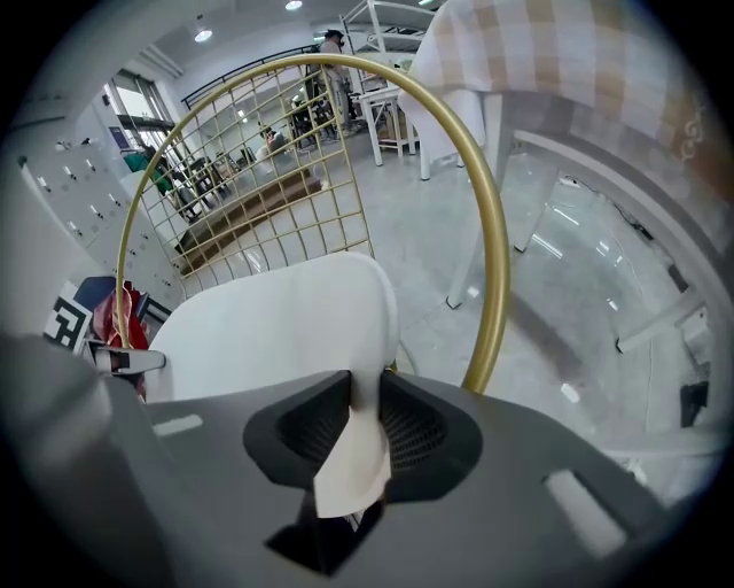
[request] Does the camera see pixel x=466, y=170 at a greater distance than pixel x=323, y=173?
A) Yes B) No
[reply] B
[request] Does the camera see pixel x=481, y=279 at a greater distance than pixel x=264, y=246?
A) Yes B) No
[reply] B
[request] Does the camera see pixel x=452, y=165 at a greater distance than pixel x=335, y=224?
A) No B) Yes
[reply] B
[request] How far into the scene is pixel x=225, y=264, counting from the camera?
A) 0.42 m B) 0.87 m C) 0.60 m D) 1.25 m
[reply] D
[request] I need the actual distance from pixel x=335, y=224 to pixel x=264, y=246, not the on-screen one.
A) 1.01 m B) 0.59 m C) 0.35 m D) 1.72 m
[reply] B
[request] What's the as-the-crow-flies distance from pixel x=466, y=170 to pixel x=323, y=173?
A) 1.09 m B) 0.74 m C) 1.60 m
[reply] C
